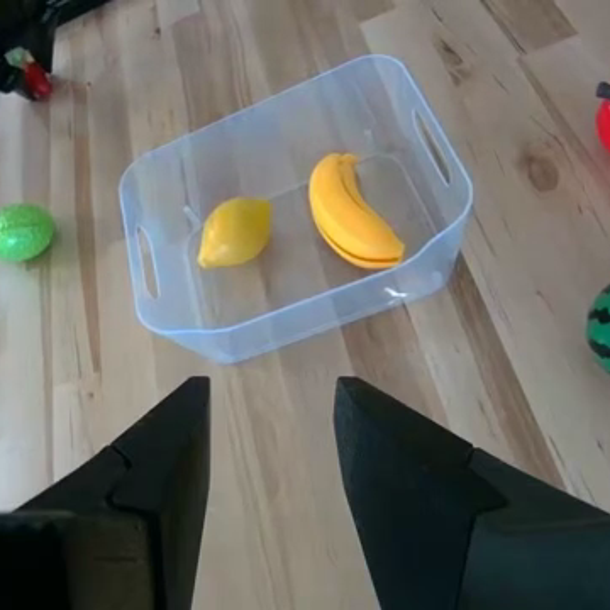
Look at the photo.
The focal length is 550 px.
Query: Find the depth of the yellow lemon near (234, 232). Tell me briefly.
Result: The yellow lemon near (234, 232) is at a depth of 37.6 centimeters.
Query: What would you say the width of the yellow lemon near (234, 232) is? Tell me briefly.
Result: Width-wise, the yellow lemon near (234, 232) comes in at 4.7 centimeters.
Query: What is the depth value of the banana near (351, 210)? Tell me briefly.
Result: The camera is separated from the banana near (351, 210) by 34.1 centimeters.
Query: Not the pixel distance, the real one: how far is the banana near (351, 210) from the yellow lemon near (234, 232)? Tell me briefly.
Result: The distance separating the banana near (351, 210) and the yellow lemon near (234, 232) is roughly 8.1 centimeters.
